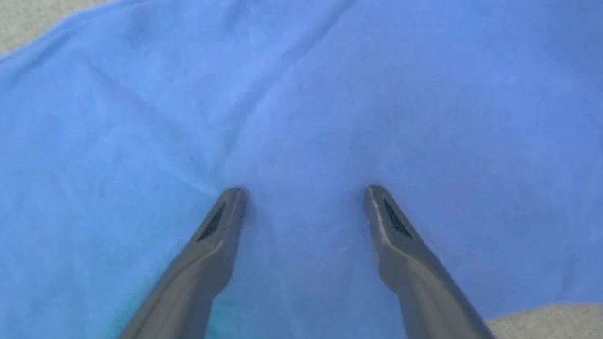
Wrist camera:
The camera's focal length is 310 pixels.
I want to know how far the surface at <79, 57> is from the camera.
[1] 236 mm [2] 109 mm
[2]
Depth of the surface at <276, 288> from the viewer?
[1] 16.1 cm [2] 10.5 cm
[2]
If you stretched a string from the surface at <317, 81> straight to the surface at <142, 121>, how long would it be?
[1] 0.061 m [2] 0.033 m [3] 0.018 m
[1]
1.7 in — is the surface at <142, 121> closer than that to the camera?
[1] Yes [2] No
[2]
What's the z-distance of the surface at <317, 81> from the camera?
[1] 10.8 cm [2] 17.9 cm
[1]
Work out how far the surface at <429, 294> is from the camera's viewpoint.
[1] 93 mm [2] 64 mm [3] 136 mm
[2]
